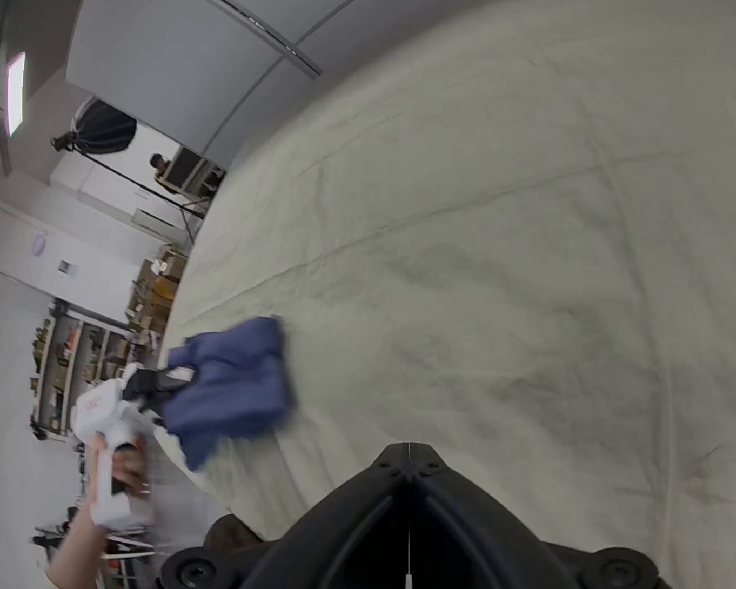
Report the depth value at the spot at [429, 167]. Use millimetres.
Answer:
The camera is 295mm from the spot at [429, 167].
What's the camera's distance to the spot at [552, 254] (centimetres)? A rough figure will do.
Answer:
The depth is 18cm.
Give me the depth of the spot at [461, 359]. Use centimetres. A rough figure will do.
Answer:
20cm from the camera.
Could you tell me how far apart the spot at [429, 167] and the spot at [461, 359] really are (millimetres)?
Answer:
Estimated: 199mm.
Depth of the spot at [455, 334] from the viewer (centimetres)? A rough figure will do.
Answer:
21cm, roughly.
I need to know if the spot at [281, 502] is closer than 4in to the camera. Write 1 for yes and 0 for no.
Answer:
0
